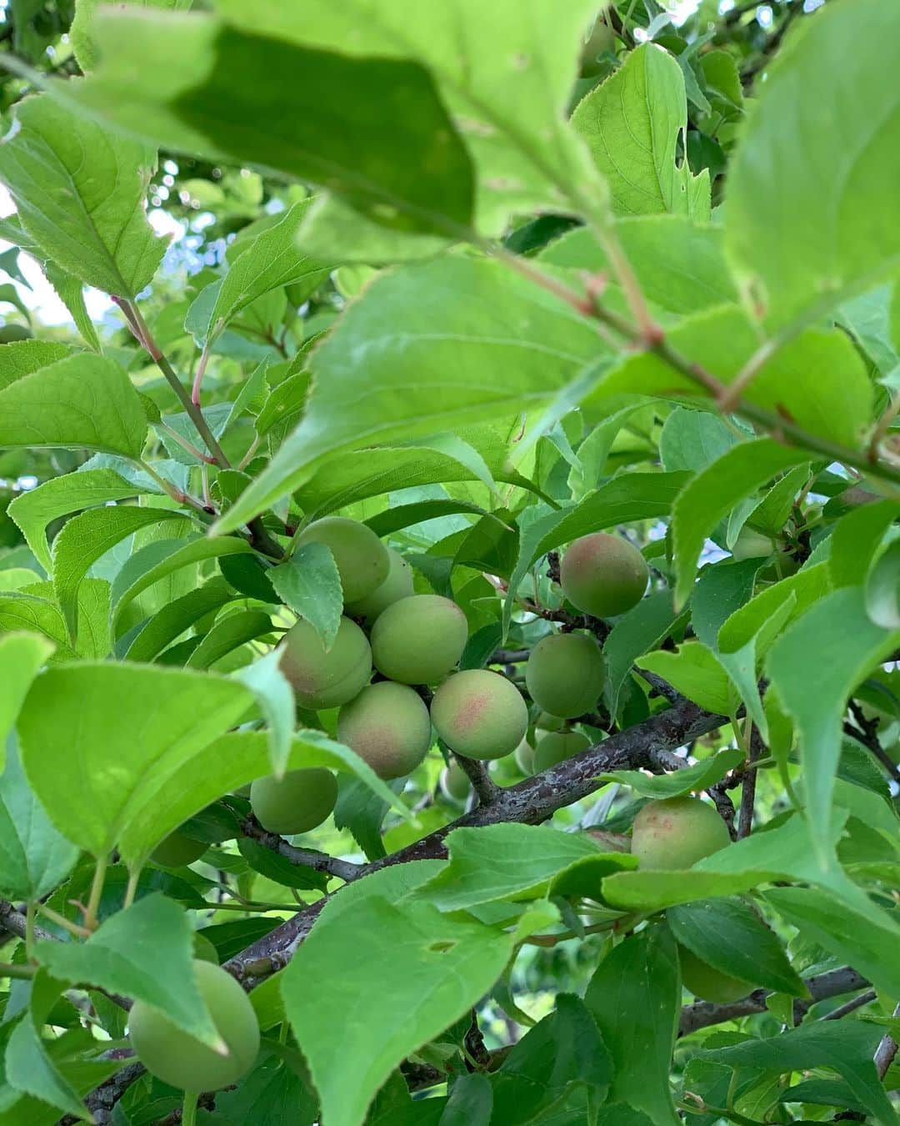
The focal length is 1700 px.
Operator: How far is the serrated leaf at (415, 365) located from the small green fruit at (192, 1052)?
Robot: Straight line: 6.4 in.
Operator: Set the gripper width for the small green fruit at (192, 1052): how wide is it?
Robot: 1.1 in or so.
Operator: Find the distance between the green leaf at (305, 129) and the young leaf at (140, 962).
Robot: I get 6.6 in.
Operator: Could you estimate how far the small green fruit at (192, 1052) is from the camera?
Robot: It's roughly 14.7 in from the lens.
